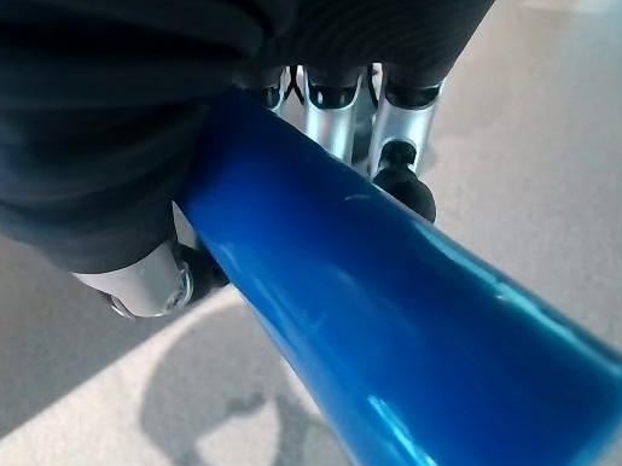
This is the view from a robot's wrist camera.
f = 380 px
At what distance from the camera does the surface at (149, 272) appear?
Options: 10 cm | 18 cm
10 cm
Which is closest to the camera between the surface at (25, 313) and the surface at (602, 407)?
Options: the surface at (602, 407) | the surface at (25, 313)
the surface at (602, 407)
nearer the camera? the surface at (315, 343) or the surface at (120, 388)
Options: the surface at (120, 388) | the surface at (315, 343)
the surface at (315, 343)
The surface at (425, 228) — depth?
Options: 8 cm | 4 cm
8 cm
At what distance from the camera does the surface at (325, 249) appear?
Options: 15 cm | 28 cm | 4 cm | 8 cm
8 cm
